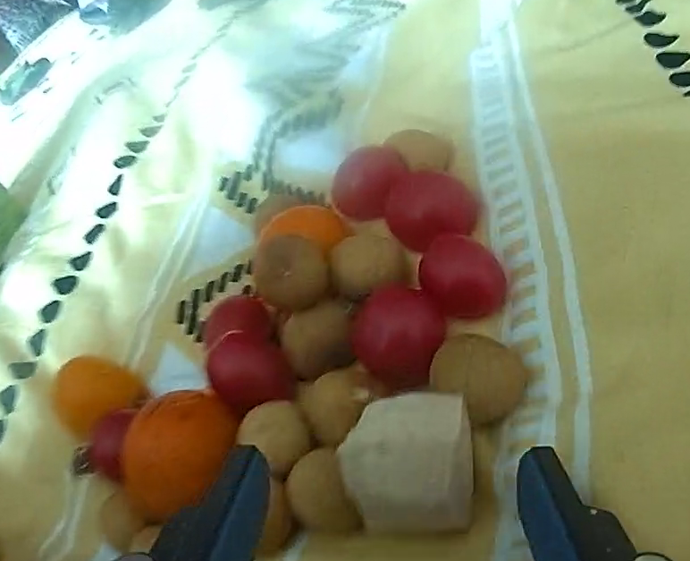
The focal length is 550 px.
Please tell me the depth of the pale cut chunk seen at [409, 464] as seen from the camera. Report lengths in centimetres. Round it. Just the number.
11

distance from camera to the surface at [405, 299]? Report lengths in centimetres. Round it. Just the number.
15

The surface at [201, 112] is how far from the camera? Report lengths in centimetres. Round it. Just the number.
32

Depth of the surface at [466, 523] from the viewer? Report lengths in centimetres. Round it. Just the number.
12

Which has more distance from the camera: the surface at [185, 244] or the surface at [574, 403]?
surface at [185, 244]

